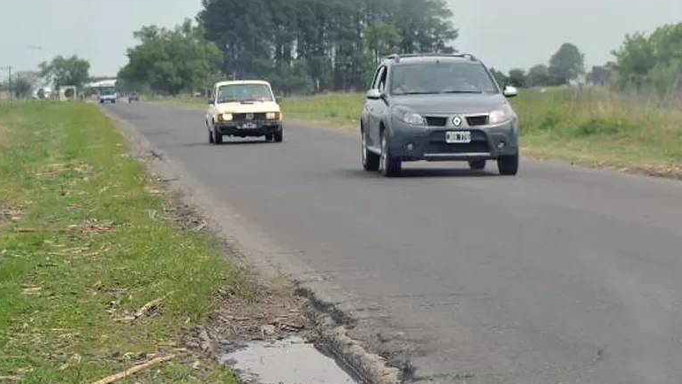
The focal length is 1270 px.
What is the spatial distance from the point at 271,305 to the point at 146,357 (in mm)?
1885

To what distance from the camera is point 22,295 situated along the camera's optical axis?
27.9ft

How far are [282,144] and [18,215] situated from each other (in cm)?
1643

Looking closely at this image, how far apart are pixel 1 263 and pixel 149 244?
1.30 meters

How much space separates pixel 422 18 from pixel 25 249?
114 ft

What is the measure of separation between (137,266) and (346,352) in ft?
10.3

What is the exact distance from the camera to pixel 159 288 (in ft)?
28.3

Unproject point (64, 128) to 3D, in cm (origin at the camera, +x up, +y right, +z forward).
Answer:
(238, -1041, 4775)

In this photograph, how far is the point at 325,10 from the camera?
196 ft

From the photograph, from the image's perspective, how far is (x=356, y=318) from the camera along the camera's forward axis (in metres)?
7.87

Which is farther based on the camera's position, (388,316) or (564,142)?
(564,142)

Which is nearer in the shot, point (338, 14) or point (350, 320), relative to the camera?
point (350, 320)

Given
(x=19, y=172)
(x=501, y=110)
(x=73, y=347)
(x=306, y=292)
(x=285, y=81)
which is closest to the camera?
(x=73, y=347)

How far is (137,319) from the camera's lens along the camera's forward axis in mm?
7767

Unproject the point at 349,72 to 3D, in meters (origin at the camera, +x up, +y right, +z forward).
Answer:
(6.05, 0.45, 64.35)

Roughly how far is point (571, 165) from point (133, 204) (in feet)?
30.6

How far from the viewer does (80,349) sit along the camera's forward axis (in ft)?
22.6

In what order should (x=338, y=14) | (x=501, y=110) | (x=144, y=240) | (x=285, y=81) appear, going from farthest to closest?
(x=285, y=81), (x=338, y=14), (x=501, y=110), (x=144, y=240)

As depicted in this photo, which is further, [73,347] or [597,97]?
[597,97]

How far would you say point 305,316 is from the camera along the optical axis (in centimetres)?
816

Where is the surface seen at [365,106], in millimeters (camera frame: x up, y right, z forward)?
(1394, 404, 20646)

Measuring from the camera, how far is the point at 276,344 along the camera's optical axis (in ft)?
24.3

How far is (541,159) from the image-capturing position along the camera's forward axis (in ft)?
78.3
